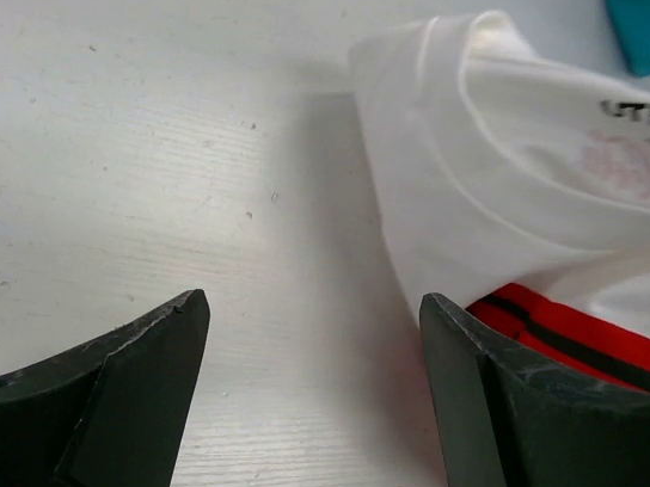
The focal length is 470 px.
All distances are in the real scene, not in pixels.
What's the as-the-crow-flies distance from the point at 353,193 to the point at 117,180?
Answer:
5.6 inches
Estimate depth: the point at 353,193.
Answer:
12.1 inches
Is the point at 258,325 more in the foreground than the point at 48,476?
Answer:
no
